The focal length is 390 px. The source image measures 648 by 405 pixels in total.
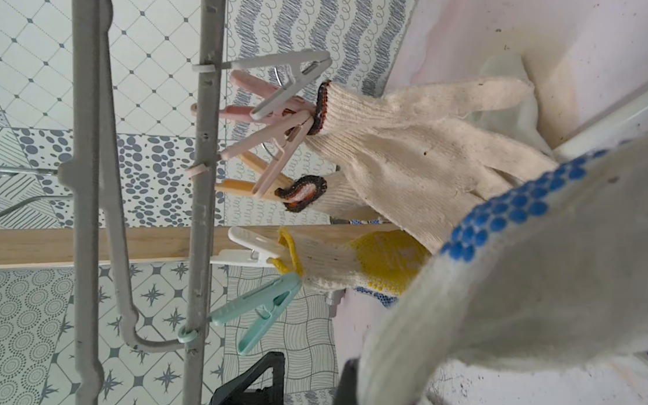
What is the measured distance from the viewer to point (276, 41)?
605mm

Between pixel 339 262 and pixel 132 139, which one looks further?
pixel 132 139

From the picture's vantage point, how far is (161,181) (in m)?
0.856

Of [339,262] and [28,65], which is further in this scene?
[28,65]

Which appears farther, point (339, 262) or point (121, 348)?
point (121, 348)

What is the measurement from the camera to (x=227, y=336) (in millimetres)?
997

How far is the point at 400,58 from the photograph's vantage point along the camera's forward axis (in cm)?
58.5

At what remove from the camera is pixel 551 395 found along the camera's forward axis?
0.312 meters

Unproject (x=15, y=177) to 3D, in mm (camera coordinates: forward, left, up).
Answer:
(801, 571, 51)

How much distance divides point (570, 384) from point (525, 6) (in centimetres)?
29.3

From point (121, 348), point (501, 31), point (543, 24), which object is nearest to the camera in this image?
point (543, 24)

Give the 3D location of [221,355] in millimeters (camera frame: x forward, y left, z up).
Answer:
(971, 226, -318)

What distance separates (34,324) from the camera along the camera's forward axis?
3.103 ft

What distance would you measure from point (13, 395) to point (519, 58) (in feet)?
3.447

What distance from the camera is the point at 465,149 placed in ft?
0.970

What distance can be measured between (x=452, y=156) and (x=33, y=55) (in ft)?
2.044

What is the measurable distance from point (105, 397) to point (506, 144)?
0.935m

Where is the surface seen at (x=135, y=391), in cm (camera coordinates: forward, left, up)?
(91.0, 38.2, -35.7)

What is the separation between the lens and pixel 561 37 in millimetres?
282

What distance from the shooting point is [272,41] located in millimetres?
605

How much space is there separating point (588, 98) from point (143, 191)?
2.757ft

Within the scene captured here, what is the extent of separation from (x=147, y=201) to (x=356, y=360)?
89.8 centimetres

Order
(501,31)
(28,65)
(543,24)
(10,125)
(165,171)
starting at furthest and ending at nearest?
(165,171)
(10,125)
(28,65)
(501,31)
(543,24)
